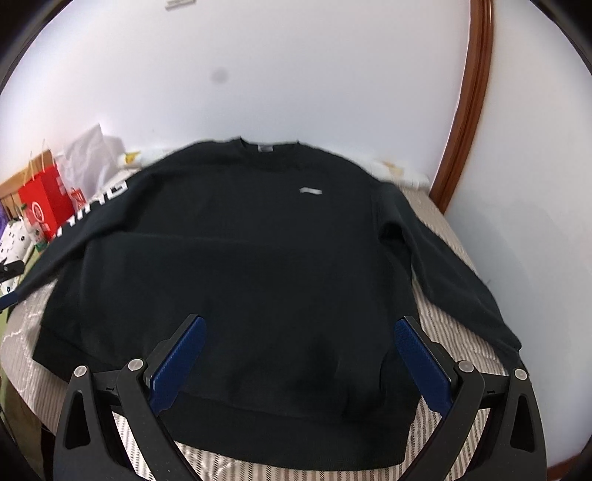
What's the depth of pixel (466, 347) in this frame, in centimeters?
The depth is 26.3 cm.

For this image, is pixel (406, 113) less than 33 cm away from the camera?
No

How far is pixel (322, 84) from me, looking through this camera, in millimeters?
That's 433 mm.

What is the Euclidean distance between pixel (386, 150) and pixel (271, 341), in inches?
~21.9 in

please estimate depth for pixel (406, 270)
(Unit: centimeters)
I'd say 32.3 cm.

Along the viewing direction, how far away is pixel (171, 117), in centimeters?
46.4 cm.

